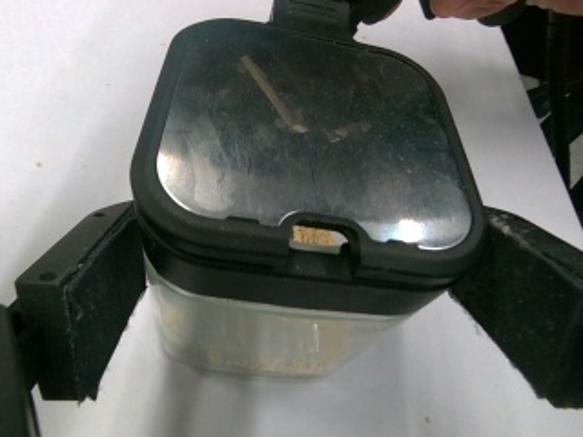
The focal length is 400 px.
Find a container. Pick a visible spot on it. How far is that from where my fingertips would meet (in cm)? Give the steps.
Where the fingertips would meet: pixel (292, 225), depth ≈ 11.2 cm
Container: pixel (297, 144), depth ≈ 7.9 cm
Ahead = object depth − fingertip depth = 7.9 − 11.2 = -3.3 cm
Right of the fingertips ≈ -0.2 cm
Down from the fingertips ≈ -1.7 cm
Straight-line distance = √(ahead² + right² + down²) = √((-3.3)² + (-0.2)² + (-1.7)²) = 3.7 cm
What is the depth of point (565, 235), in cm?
20.5
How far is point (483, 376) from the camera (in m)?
0.156
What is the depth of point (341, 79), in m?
0.092
